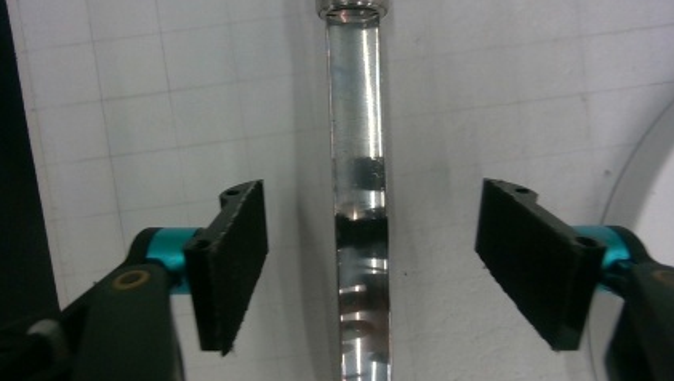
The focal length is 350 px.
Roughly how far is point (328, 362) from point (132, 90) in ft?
0.39

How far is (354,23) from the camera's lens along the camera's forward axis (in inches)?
4.18

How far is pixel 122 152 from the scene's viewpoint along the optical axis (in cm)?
12.0

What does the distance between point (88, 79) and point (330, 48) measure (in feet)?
0.28

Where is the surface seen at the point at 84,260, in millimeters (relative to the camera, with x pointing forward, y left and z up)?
(121, 89, -25)

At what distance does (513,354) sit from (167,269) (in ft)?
0.39

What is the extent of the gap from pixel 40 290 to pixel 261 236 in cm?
9.2

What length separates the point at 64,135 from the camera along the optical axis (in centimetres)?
12.0

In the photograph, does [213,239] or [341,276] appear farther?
[341,276]

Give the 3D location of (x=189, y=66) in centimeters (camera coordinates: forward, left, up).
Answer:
(11.9, 5.1, 4.3)

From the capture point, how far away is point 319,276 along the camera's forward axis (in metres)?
0.12

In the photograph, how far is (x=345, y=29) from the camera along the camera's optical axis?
10.6 cm

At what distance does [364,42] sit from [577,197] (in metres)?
0.09

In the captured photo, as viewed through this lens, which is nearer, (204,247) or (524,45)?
(204,247)

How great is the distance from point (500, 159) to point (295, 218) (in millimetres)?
74

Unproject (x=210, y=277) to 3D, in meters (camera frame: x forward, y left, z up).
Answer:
(0.064, 0.023, -0.016)

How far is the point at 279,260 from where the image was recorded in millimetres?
122

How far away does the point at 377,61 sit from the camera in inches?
4.26

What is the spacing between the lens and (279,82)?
0.12 m

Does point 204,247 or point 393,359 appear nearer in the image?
point 204,247

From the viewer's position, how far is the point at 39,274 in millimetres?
122
